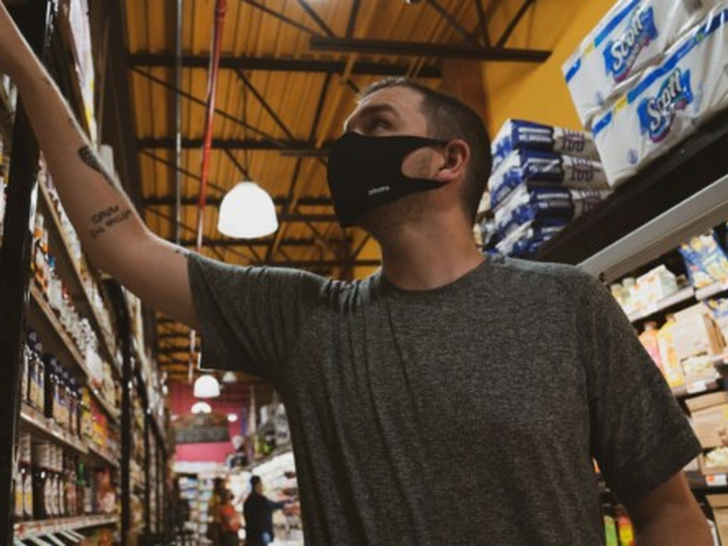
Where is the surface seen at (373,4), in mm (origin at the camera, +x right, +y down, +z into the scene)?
(90, -2805, 7751)

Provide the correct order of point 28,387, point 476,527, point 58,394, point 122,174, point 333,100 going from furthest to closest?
point 333,100, point 122,174, point 58,394, point 28,387, point 476,527

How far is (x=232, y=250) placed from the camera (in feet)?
48.2

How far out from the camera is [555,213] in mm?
4232

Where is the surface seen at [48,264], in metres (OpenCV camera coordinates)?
(-1.29, -0.03, 2.95)

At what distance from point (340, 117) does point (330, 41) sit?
3198mm

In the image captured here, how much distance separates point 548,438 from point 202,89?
343 inches

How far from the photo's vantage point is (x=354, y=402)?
1345 mm

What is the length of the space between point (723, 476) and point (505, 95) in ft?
17.7

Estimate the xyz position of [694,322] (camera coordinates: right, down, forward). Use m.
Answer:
(1.57, 0.24, 3.66)

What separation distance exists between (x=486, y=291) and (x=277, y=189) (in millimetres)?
11103

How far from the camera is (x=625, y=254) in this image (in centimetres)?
347

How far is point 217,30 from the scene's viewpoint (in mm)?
6550

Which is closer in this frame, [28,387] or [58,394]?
[28,387]

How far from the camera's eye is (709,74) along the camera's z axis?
2.72m

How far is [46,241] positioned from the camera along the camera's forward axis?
2.96m

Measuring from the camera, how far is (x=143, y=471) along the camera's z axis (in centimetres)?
950

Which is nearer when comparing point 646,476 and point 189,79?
point 646,476

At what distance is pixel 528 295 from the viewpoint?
1.40 m

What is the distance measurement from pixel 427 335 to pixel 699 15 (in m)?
2.16

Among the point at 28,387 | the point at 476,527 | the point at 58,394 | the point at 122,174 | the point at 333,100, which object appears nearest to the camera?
the point at 476,527

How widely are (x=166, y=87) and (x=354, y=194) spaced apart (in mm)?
7599
